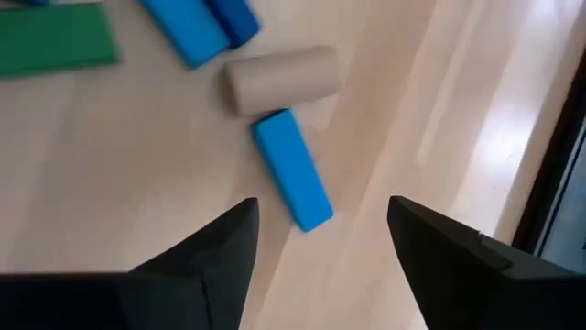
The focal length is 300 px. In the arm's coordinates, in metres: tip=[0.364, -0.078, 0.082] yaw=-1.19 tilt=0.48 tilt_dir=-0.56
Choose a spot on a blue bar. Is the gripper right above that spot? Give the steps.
Blue bar: at (292, 170)
Spot straight below the gripper: (256, 184)
Offset right in the picture: about 0.018 m
Offset up in the picture: about 0.010 m
Picture right, in the arm's axes = (cos(yaw), sin(yaw)) = (cos(-1.19), sin(-1.19)) = (0.372, -0.928)
Picture up, in the arm's axes = (-sin(yaw), cos(yaw)) = (0.928, 0.372)
Move = offset right * picture right + offset up * picture up = 0.018 * (0.372, -0.928) + 0.010 * (0.928, 0.372) = (0.016, -0.013) m
Goal = tip + move = (0.364, -0.078) + (0.016, -0.013) = (0.380, -0.091) m
Length of the move = sqrt(0.016^2 + (-0.013)^2) = 0.021 m
Lined up (within 0.02 m)? 0.021 >= 0.02, so no
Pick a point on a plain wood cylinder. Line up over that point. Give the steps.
Plain wood cylinder: at (281, 77)
Spot straight below the gripper: (256, 184)
Offset right in the picture: about 0.005 m
Offset up in the picture: about 0.061 m
Picture right, in the arm's axes = (cos(yaw), sin(yaw)) = (cos(-1.19), sin(-1.19)) = (0.372, -0.928)
Picture up, in the arm's axes = (-sin(yaw), cos(yaw)) = (0.928, 0.372)
Move = offset right * picture right + offset up * picture up = 0.005 * (0.372, -0.928) + 0.061 * (0.928, 0.372) = (0.058, 0.018) m
Goal = tip + move = (0.364, -0.078) + (0.058, 0.018) = (0.422, -0.060) m
Length of the move = sqrt(0.058^2 + 0.018^2) = 0.061 m
Lined up before the move (within 0.02 m)? 0.061 >= 0.02, so no
